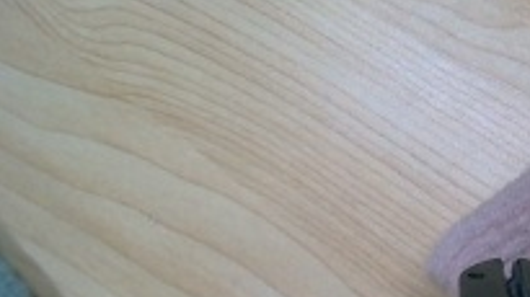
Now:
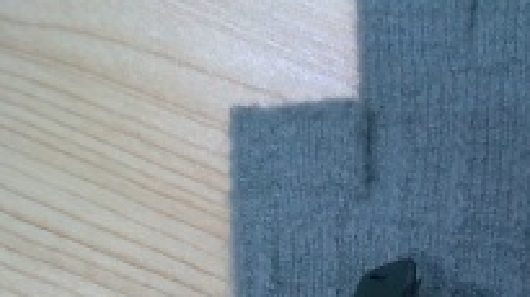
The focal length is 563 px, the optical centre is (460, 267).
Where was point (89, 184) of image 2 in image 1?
[509, 171]
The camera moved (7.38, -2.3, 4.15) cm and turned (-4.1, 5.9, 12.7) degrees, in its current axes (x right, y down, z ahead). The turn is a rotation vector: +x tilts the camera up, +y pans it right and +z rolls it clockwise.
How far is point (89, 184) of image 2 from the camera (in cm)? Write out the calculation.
Same point in image 1: (509, 171)
Lens distortion: small
With the camera's turn undone = (509, 171) rotated by (4.1, -5.9, -12.7) degrees = (425, 127)
Parallax in x = 425 - 89 = 336 px
Pixels from centre = 425 - 460 = -35 px
Depth = (focal length · move right - pixels from centre · move ahead) / parallax = (563 · 7.38 - (-35) · 4.15) / 336 = (4154.94 - (-145.25)) / 336 = 4300.19 / 336 = 12.8 cm
